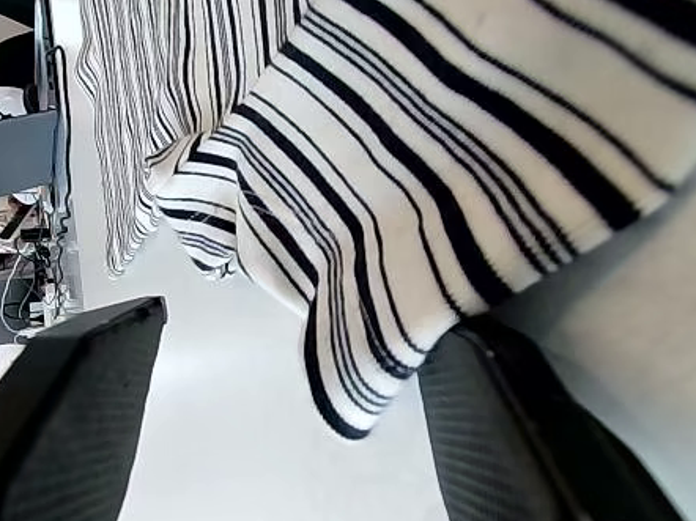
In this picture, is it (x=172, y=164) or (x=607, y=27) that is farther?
(x=172, y=164)

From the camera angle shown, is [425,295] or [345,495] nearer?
[425,295]

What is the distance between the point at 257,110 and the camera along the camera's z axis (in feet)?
0.390

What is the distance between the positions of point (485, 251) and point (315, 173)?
0.044 meters

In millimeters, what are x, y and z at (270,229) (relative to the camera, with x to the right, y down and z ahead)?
(-19, -8, 115)

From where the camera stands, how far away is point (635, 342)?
0.246 feet

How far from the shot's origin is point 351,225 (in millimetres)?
95

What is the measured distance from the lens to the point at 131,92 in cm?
25.5

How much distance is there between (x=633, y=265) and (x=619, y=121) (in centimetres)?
2.1

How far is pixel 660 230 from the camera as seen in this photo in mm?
72

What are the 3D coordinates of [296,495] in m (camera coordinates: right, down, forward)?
(-0.016, 0.075, 0.148)

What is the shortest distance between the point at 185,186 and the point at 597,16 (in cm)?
11.5

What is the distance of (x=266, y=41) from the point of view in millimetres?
136

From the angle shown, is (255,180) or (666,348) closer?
(666,348)

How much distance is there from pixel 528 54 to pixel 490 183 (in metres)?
0.019

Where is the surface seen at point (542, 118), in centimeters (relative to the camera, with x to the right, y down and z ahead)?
(2.8, -2.1, 7.4)

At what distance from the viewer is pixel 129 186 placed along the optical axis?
0.892 feet

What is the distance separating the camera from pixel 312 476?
13.9 cm

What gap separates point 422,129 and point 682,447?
2.46 inches

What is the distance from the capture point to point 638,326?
0.245 feet

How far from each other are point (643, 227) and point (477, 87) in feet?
0.104
